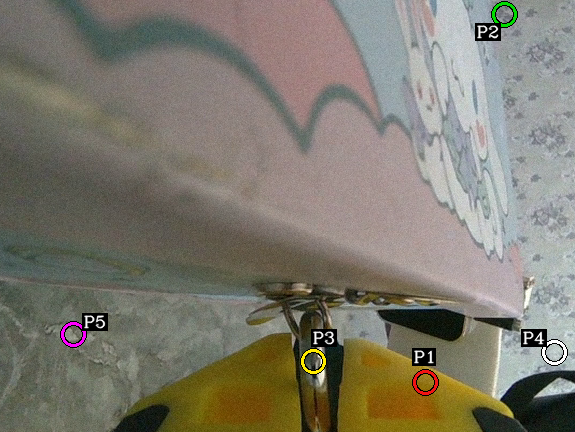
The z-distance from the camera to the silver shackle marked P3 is 7.6 cm.
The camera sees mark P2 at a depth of 55.8 cm.
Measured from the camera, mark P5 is 12.0 cm away.
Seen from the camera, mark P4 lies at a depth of 58.3 cm.
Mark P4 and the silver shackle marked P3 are 65.2 cm apart.
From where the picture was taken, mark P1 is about 7.0 cm away.
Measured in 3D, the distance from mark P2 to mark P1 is 63.8 cm.
